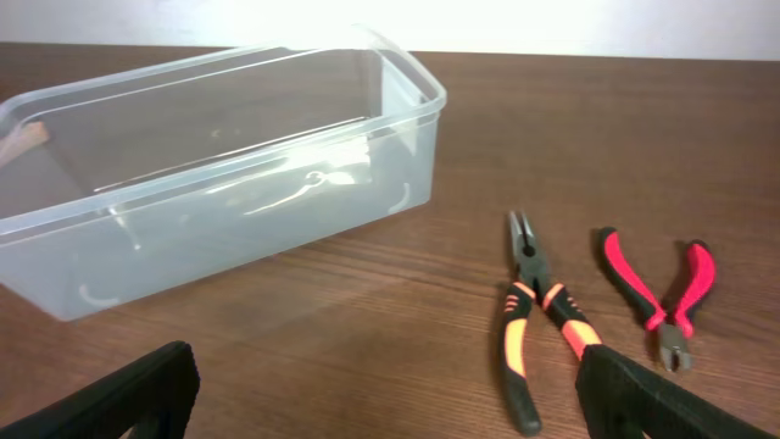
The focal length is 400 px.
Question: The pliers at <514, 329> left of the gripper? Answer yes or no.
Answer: No

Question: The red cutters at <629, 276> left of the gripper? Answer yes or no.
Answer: No

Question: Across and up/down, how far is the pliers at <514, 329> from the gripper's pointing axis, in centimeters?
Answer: In the tool frame, pointing the fingers straight at the pliers at <514, 329> calls for a shift of 7.6 centimeters to the right and 8.7 centimeters down.

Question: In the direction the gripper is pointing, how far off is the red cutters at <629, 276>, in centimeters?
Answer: Roughly 15.0 centimeters ahead of the tips.

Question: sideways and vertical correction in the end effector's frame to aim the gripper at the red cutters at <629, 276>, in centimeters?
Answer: It's 16.0 centimeters to the right and 7.2 centimeters down.

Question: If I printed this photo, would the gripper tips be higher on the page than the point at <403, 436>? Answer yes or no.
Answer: Yes.

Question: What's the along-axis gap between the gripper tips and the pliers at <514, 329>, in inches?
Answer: Looks like 4.5 inches.

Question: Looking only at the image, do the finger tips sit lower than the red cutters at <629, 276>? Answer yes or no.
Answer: Yes.

